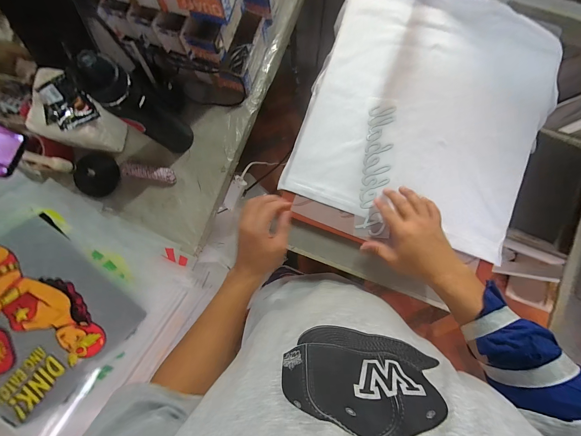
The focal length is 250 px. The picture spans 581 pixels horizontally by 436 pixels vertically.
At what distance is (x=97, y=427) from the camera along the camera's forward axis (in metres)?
0.267

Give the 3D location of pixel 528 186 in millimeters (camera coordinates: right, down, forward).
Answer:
(533, -71, 557)

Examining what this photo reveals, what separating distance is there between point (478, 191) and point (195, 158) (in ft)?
2.019

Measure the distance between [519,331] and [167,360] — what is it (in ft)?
1.432

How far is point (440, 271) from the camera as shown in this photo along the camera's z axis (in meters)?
0.346

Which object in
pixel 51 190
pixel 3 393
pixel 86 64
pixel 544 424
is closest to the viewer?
pixel 544 424

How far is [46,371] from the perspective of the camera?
40.9 cm

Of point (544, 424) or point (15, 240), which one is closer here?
point (544, 424)

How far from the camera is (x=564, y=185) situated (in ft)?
1.764

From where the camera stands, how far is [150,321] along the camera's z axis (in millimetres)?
481

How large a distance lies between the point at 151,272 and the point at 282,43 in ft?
2.131

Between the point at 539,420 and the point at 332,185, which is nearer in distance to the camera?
the point at 539,420

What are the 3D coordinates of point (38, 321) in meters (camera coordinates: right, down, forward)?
(-0.412, 0.170, 0.408)

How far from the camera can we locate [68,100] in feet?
1.724

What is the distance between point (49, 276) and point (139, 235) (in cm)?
18.9

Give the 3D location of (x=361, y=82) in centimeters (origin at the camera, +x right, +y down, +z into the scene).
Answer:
(13.6, -25.9, 47.6)

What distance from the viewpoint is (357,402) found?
20.3 centimetres

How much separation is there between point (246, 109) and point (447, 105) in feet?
1.454

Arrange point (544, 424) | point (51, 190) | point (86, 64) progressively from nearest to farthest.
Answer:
point (544, 424) → point (86, 64) → point (51, 190)

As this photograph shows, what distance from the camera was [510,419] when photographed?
186 millimetres

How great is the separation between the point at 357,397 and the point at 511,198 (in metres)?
0.465

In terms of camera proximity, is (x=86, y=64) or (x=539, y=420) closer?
(x=539, y=420)

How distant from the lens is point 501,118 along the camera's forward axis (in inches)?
17.89
